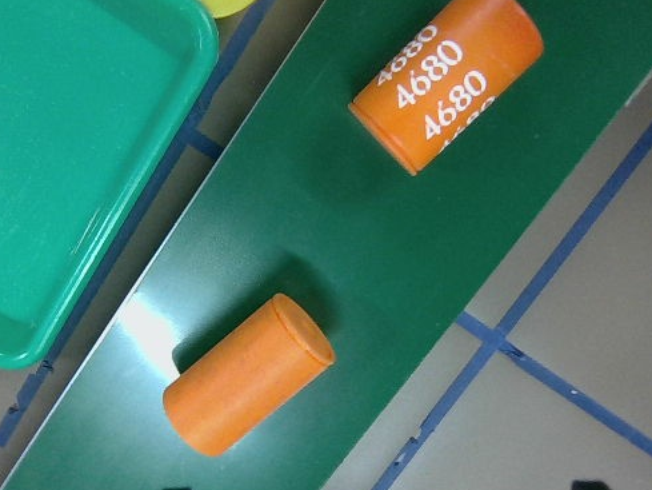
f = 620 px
**Question:** Quick one: depth of point <251, 337>? I need it in inches. Just the number.
**Answer:** 12.0

**Question:** How do point <342, 46> and point <59, 27> compare, which is closer to the camera?
**Answer:** point <342, 46>

**Question:** Please tell me the depth of point <222, 270> as seen from the camera. I need it in inches. Just the number.
**Answer:** 12.8

**Question:** Range to point <642, 74>? I need it in inches. Just the number.
**Answer:** 12.0

**Question:** How far away does point <348, 68> sit from the point where this was shot? I need it in inches. Just the number.
**Answer:** 12.0

